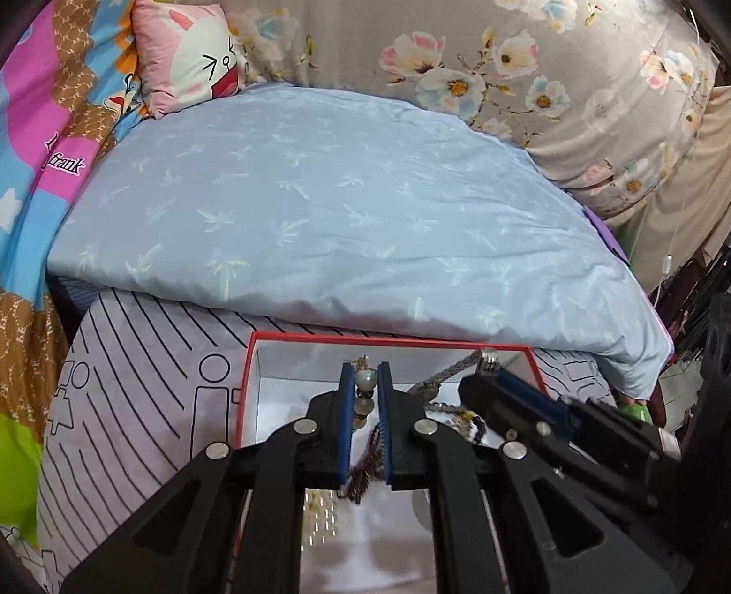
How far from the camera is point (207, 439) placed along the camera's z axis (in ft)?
0.547

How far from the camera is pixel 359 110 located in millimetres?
670

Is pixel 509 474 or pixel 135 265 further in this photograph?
pixel 135 265

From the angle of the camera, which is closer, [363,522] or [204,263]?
[363,522]

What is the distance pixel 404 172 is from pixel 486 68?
1.959ft

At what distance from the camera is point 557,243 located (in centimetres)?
48.1

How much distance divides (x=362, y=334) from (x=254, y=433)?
125 millimetres

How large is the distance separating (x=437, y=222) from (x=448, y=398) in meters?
0.233

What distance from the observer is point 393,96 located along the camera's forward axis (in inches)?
29.67

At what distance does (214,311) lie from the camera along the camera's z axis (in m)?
0.237

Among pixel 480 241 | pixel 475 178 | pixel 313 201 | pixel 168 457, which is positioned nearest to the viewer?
pixel 168 457

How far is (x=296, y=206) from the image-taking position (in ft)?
1.029

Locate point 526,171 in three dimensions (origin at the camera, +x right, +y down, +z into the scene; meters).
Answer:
(0.526, -0.408, 0.772)

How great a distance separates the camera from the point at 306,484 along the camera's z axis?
0.066 m

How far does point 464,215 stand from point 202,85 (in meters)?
0.682

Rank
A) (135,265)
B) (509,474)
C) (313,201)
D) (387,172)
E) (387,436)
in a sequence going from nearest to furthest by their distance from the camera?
(509,474), (387,436), (135,265), (313,201), (387,172)

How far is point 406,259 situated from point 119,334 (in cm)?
29.6

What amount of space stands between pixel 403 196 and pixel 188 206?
0.287 meters

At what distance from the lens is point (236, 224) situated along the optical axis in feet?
0.884

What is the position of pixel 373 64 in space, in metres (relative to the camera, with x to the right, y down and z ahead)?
(0.024, -0.697, 0.657)

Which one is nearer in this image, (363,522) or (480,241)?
(363,522)

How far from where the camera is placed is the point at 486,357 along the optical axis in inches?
5.34

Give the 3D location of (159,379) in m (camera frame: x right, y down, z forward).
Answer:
(-0.165, 0.067, 0.180)
